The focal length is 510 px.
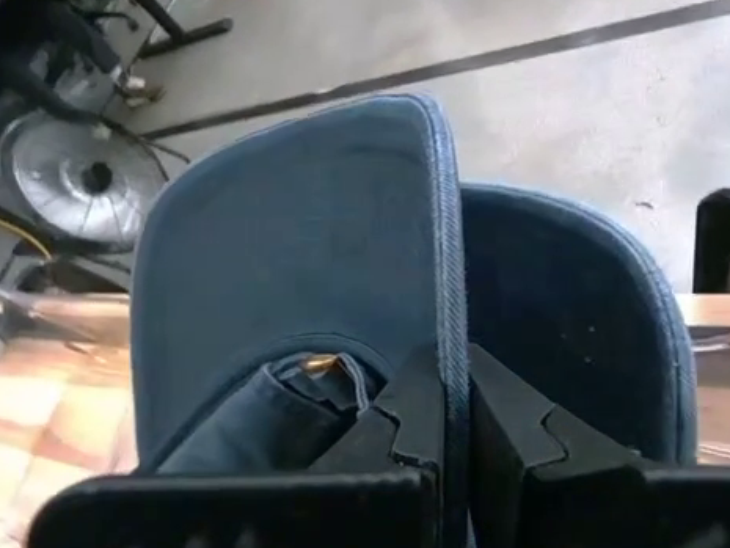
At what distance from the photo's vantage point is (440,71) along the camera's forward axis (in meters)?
1.771

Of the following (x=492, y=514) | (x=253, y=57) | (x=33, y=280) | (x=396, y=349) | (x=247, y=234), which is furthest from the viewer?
(x=253, y=57)

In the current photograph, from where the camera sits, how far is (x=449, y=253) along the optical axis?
0.094m

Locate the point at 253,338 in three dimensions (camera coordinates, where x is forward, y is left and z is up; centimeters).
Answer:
(16.5, 3.5, -2.1)

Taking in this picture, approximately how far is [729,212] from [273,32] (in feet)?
8.989

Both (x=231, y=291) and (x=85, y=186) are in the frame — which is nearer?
(x=231, y=291)

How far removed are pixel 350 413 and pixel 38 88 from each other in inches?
120.11

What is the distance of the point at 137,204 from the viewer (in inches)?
80.62

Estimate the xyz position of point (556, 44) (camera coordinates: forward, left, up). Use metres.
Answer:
(1.549, -0.600, 0.717)

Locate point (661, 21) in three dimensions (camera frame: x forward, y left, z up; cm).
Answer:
(138.3, -84.5, 72.1)

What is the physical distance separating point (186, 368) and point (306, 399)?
52 millimetres

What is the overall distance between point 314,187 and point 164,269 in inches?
2.65

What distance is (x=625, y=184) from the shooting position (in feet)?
3.903

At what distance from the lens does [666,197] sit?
1119 mm

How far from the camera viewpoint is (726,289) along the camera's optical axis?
0.230m

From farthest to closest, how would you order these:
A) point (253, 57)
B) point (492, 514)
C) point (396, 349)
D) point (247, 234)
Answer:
point (253, 57) > point (247, 234) > point (396, 349) > point (492, 514)

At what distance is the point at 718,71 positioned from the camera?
1215 millimetres

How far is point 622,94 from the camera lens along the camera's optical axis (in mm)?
1327

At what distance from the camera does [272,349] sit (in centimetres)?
16.2

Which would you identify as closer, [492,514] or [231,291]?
[492,514]

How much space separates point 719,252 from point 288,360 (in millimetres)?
200

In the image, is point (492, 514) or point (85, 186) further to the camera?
point (85, 186)

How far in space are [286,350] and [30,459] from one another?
0.376m
